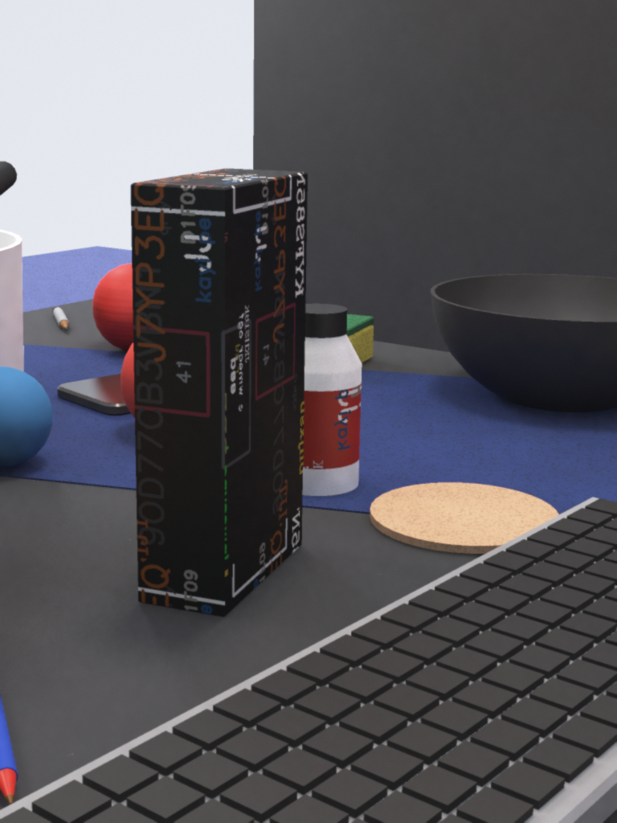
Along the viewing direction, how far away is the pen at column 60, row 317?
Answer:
112 cm
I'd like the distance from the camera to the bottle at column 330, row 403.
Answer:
67 cm
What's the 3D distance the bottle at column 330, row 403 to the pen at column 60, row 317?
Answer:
50 cm
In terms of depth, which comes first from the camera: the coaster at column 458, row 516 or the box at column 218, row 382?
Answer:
the box
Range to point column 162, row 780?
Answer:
38 cm
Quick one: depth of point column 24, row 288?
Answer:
569 cm
